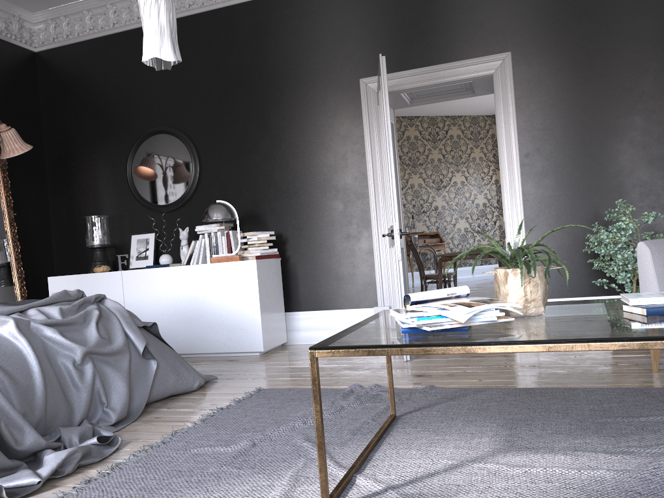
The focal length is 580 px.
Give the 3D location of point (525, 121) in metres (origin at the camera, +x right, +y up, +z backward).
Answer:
(1.71, 1.12, -5.13)

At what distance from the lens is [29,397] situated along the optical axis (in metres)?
2.84

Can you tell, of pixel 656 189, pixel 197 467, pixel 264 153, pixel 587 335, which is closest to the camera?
pixel 587 335

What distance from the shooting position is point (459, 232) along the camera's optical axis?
13.6 meters

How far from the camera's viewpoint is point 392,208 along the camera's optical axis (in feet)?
14.6

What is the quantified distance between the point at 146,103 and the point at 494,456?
543 centimetres

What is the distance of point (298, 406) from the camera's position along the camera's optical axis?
11.0 feet

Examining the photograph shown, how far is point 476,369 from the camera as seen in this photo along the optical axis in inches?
156

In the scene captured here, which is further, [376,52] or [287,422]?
[376,52]

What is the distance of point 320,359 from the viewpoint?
4.85m

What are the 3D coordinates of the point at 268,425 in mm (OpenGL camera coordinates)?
(-332, -924, -3012)

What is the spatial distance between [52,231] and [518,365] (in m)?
5.46

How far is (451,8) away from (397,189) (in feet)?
5.90

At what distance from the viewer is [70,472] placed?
251 centimetres

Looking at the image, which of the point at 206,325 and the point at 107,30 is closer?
the point at 206,325

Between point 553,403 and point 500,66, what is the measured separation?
3.30 metres

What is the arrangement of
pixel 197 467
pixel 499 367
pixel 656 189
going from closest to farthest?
1. pixel 197 467
2. pixel 499 367
3. pixel 656 189

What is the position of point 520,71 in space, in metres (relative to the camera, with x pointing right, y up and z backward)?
(1.66, 1.57, -5.13)

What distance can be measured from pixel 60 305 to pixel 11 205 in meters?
3.13

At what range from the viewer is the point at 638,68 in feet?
15.9

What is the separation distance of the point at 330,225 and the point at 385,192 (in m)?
0.66

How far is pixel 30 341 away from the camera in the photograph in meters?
3.09

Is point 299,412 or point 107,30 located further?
point 107,30
